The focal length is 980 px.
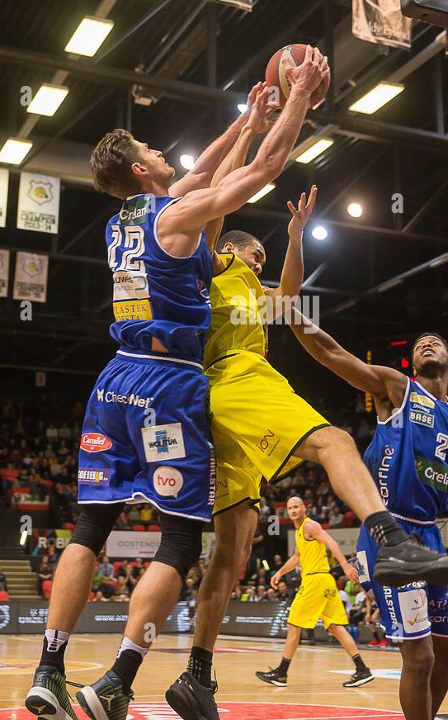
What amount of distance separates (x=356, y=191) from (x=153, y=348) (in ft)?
52.3

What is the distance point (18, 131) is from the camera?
52.9 ft

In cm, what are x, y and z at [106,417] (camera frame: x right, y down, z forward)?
(-49, 24, 412)

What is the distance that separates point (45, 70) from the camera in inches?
526

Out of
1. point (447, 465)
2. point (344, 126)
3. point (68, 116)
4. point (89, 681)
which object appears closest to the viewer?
point (447, 465)

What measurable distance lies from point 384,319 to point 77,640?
12.7 meters

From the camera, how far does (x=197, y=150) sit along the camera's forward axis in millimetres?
17730

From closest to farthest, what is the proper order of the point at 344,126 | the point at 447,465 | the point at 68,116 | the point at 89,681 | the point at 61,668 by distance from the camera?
the point at 61,668
the point at 447,465
the point at 89,681
the point at 344,126
the point at 68,116

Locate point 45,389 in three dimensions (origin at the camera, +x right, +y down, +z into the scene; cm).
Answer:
(-574, 94, 3213)

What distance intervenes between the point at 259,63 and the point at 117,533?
13.6 m

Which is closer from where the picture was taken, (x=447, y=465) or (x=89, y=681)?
(x=447, y=465)

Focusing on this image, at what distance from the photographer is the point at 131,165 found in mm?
4319

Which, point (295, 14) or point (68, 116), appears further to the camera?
point (68, 116)

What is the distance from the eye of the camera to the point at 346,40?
48.0 feet

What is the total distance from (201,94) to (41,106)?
9.11 ft

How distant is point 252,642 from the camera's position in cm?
2012

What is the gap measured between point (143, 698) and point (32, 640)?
35.6 feet

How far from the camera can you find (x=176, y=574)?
3942 mm

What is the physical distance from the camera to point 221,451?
14.3 ft

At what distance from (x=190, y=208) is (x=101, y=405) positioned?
0.89 metres

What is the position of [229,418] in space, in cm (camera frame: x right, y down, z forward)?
(3, 25, 432)

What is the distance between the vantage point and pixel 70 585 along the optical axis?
13.0 ft

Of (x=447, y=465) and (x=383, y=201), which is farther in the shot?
(x=383, y=201)
